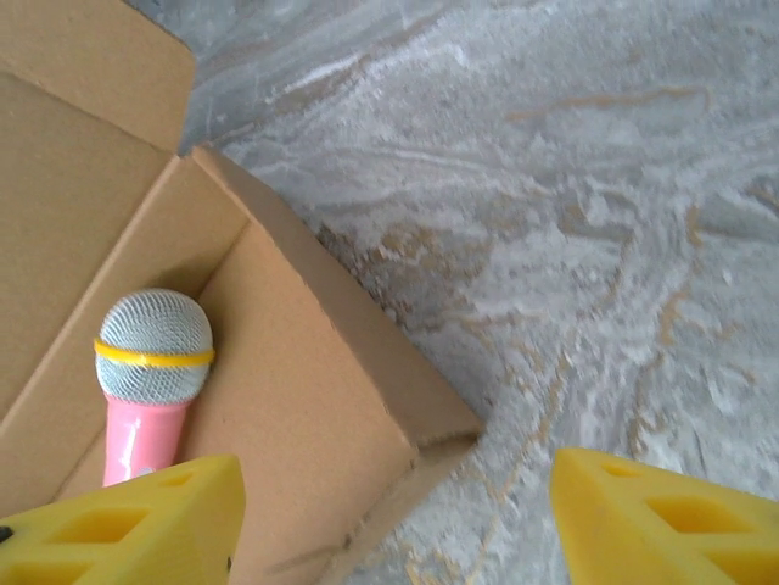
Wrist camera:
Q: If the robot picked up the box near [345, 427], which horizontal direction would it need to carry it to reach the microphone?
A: Left
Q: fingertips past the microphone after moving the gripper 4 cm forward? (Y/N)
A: N
